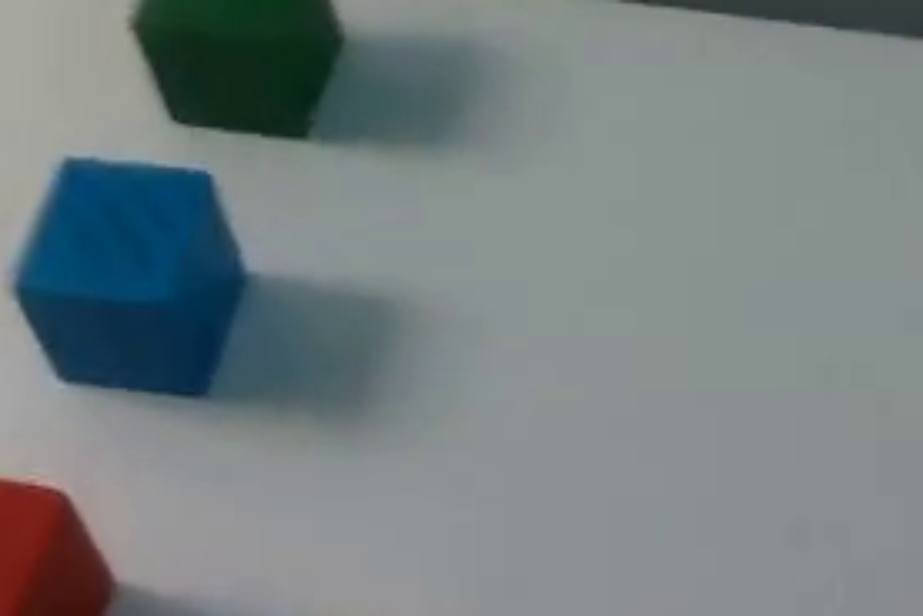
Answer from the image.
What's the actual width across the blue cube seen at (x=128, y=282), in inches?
Approximately 2.8 in
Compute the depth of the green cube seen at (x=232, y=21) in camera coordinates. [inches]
Approximately 25.9 in
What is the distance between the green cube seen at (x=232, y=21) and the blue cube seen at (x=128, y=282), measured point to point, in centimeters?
Approximately 10.8 cm
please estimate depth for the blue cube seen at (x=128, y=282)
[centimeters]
Approximately 59.1 cm
